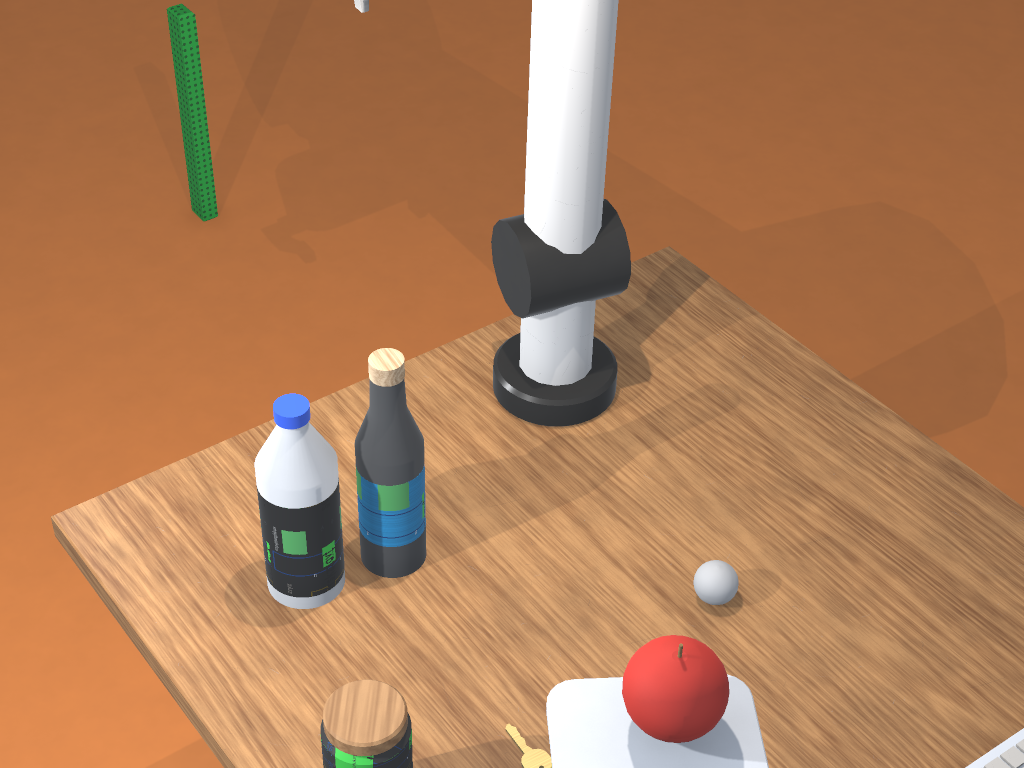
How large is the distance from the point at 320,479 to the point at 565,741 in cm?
43.0

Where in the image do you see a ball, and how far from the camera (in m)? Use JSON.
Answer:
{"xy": [716, 582], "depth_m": 1.464}

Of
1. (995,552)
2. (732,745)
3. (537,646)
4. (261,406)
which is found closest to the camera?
(732,745)

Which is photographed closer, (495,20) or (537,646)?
(537,646)

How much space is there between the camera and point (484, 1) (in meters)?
3.715

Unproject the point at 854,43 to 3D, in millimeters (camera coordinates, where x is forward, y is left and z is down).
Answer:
(3601, -739, -734)

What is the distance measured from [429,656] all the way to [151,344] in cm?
146.4

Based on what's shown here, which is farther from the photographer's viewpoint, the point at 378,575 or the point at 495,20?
the point at 495,20

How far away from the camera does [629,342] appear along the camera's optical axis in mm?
1774

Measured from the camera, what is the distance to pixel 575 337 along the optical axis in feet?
5.343

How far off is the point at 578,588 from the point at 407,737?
0.991 ft

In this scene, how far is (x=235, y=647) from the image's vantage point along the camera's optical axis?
1.442m

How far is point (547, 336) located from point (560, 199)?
0.162 meters

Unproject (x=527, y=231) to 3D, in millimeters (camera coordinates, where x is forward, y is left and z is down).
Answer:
(1557, -14, -142)

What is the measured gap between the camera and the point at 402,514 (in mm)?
1459

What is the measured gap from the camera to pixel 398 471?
1424mm

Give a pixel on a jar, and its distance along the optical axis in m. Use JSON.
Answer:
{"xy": [366, 727], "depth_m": 1.229}

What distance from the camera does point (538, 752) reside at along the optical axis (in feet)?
4.459

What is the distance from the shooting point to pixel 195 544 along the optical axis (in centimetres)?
153.5
